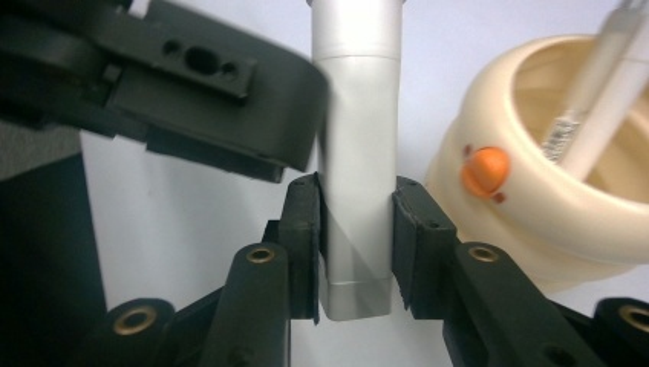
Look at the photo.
2.8 centimetres: is the orange nub wider than that? Answer yes or no.
=> no
depth from camera for the orange nub
=> about 12.2 centimetres
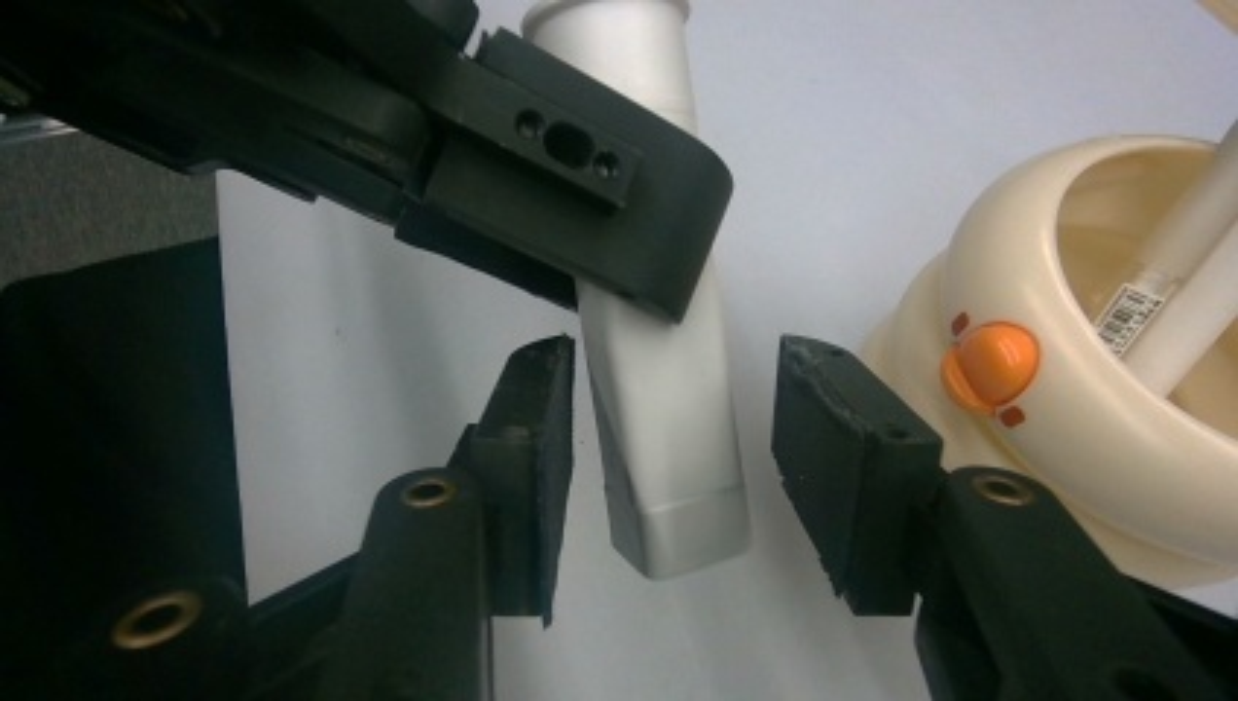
0.9 centimetres: is the orange button wider than that? Answer yes or no.
=> yes
depth from camera for the orange button
=> about 12.8 centimetres
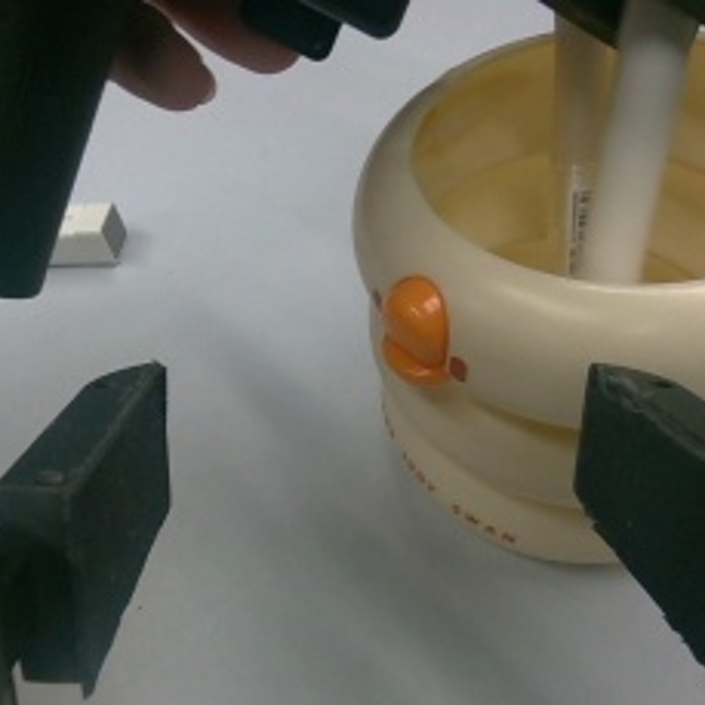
depth from camera for the small orange knob
=> about 12.0 centimetres
